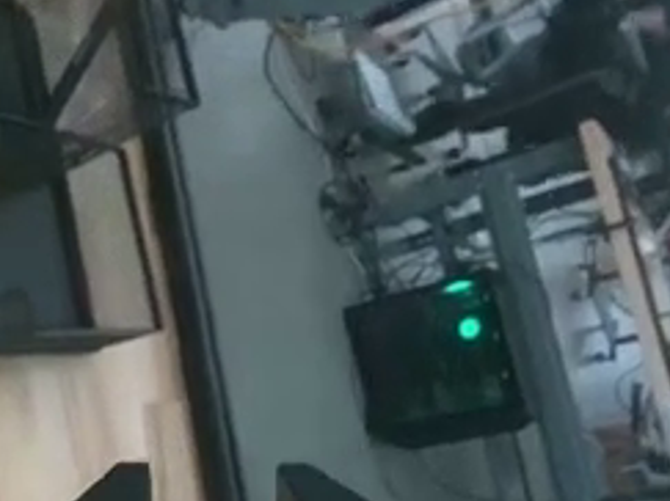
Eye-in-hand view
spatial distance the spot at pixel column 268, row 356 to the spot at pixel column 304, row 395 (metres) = 0.20
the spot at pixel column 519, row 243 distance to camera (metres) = 3.10
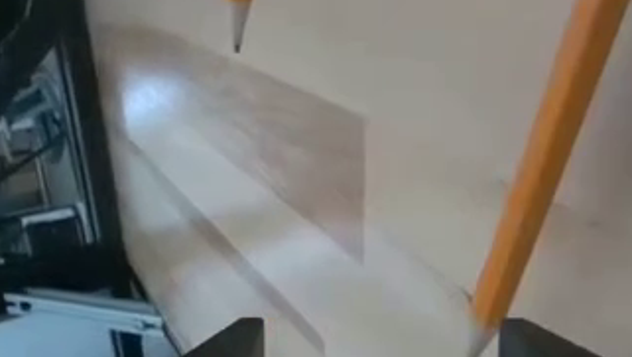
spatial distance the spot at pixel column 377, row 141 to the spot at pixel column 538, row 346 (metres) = 0.06
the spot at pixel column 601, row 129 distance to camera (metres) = 0.09
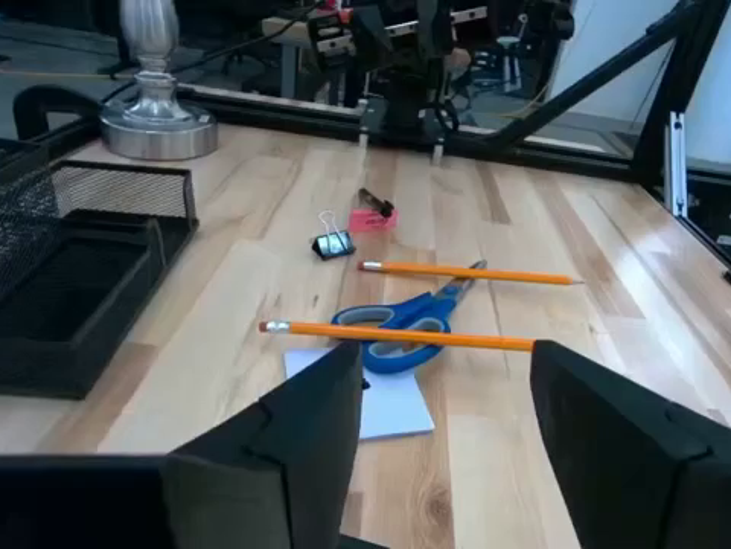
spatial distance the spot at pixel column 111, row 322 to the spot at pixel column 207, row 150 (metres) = 0.37
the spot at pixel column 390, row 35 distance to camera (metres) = 0.48
